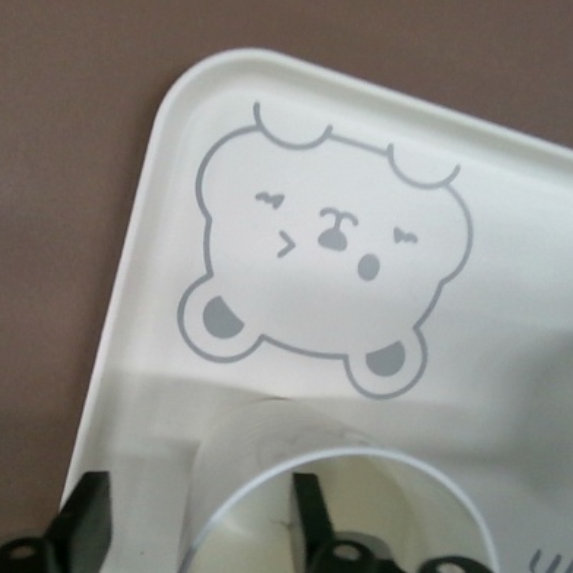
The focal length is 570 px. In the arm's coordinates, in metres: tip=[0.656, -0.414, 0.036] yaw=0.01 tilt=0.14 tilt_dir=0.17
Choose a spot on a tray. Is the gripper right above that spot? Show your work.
Tray: pixel (380, 257)
Spot straight below the gripper: (190, 474)
Gap right in the image: about 0.070 m
Gap up in the image: about 0.076 m
Image right, in the arm's axes = (cos(yaw), sin(yaw)) = (cos(0.01), sin(0.01)) = (1.000, 0.010)
Image up, in the arm's axes = (-sin(yaw), cos(yaw)) = (-0.010, 1.000)
Move = gap right * image right + gap up * image up = 0.070 * (1.000, 0.010) + 0.076 * (-0.010, 1.000) = (0.069, 0.077) m
Target = tip + move = (0.656, -0.414) + (0.069, 0.077) = (0.725, -0.337) m
Length of the move = sqrt(0.069^2 + 0.077^2) = 0.103 m
Lined up (within 0.02 m)? 0.103 >= 0.02, so no
